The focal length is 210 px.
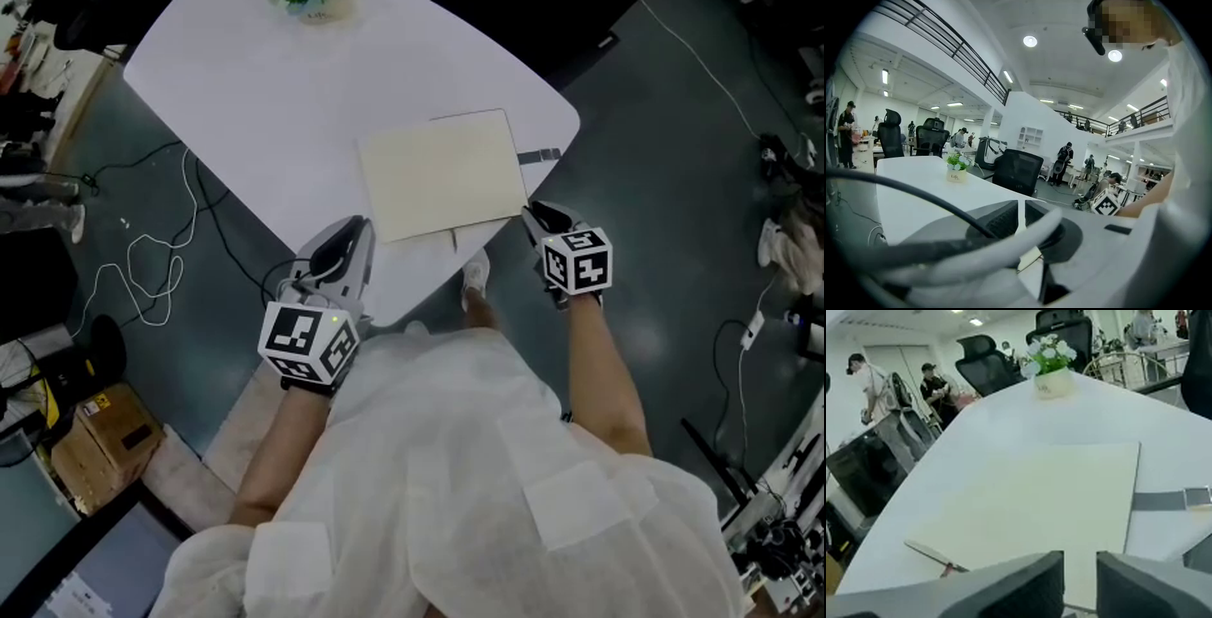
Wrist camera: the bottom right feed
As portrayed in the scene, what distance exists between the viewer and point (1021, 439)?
0.430m

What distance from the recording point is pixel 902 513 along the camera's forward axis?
38.0 centimetres

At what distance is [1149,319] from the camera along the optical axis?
7.416 feet

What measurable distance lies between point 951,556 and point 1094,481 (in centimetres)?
17.9

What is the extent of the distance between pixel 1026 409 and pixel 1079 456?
384mm

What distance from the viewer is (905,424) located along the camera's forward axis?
2.122 m

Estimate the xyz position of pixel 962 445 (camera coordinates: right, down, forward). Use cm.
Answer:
(-15.1, -4.7, 57.2)

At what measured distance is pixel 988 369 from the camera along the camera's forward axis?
58.12 inches

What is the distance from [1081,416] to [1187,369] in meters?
0.575

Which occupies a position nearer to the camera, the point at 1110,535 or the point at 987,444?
the point at 1110,535

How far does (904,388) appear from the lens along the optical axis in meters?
2.085

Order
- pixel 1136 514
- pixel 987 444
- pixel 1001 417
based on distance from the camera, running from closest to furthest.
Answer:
pixel 1136 514
pixel 987 444
pixel 1001 417

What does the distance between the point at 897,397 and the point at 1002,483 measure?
2121 mm

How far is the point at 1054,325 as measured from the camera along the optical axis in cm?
135.7

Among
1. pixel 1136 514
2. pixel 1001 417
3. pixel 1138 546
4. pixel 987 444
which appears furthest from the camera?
pixel 1001 417

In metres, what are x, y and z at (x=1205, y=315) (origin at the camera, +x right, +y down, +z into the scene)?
(0.627, -0.538, 0.447)

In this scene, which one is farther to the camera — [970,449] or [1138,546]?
[970,449]

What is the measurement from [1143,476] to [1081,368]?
5.337ft

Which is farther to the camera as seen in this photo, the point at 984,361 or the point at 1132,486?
the point at 984,361

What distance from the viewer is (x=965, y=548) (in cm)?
23.2

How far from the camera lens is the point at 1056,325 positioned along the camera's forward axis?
1.352 m

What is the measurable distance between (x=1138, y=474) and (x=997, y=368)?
5.091ft

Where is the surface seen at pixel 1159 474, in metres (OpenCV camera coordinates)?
(0.147, 0.013, 0.192)
